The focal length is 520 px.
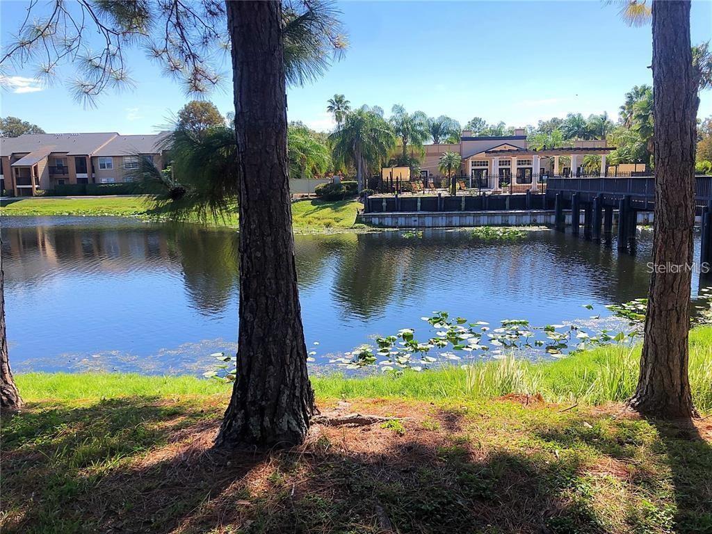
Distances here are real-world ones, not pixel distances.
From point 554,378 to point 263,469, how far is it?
466cm

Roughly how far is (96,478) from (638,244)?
25.3 meters

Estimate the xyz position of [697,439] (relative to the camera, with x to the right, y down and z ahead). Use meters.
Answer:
(2.43, 1.22, 3.72)

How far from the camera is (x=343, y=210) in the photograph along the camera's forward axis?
36344 mm

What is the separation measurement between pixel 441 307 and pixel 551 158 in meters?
45.0

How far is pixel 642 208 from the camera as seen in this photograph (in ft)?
71.9

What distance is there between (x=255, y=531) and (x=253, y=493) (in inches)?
13.3

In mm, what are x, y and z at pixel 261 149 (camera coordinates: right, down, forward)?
(-608, -751, 3357)

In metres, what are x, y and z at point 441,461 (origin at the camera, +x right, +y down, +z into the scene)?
(0.54, 1.22, 3.29)

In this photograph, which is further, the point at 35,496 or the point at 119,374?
the point at 119,374

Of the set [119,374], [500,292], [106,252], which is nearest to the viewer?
[119,374]

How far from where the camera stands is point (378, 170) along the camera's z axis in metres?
45.8

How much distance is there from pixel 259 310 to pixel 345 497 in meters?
1.26

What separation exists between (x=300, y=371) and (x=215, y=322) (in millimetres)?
8598

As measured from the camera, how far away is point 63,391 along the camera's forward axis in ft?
21.3

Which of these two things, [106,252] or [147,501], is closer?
[147,501]

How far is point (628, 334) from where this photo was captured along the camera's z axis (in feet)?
32.6

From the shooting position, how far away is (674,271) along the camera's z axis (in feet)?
13.1

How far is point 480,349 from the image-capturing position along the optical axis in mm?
9484

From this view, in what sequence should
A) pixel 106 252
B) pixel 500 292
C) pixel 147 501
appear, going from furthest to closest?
pixel 106 252
pixel 500 292
pixel 147 501

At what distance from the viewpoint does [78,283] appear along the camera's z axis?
16.7 metres

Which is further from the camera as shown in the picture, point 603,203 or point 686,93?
point 603,203

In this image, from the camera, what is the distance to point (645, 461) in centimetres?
336
